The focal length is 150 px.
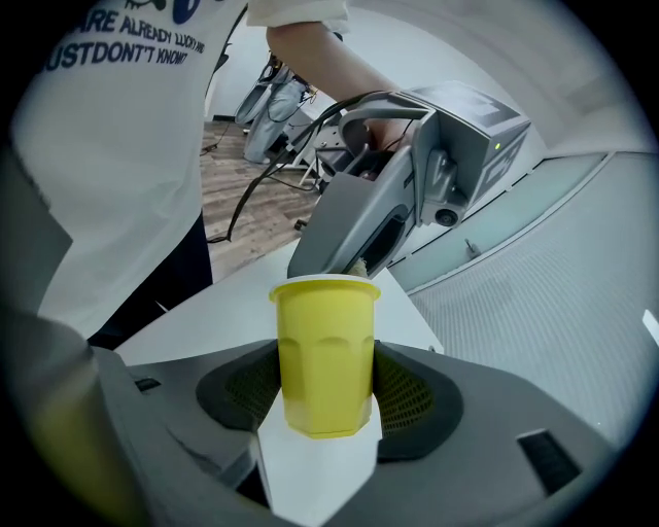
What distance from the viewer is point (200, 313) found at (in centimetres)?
14.6

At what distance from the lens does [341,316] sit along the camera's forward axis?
0.232 feet

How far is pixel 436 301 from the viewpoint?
2.588 ft

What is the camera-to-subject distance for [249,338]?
0.167 meters

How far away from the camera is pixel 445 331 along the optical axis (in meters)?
0.570

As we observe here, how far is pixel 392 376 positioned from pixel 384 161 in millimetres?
123

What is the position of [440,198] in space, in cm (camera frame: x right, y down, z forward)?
(7.2, -4.2, 8.5)

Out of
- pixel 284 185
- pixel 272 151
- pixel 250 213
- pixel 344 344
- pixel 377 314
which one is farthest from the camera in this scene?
pixel 272 151

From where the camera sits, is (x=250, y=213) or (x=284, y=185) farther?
(x=284, y=185)

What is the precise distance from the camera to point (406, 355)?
0.207ft

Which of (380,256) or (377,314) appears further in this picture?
(377,314)

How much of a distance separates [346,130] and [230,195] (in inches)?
52.00

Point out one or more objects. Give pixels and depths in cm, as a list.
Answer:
- yellow cup (325, 345): 6.6 cm

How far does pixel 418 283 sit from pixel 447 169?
1.190 meters

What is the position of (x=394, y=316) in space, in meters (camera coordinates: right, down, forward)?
(0.160, 0.137, 0.361)

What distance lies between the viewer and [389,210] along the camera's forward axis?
0.266 feet

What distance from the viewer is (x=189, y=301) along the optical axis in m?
0.145

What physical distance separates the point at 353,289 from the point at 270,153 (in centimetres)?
239.7
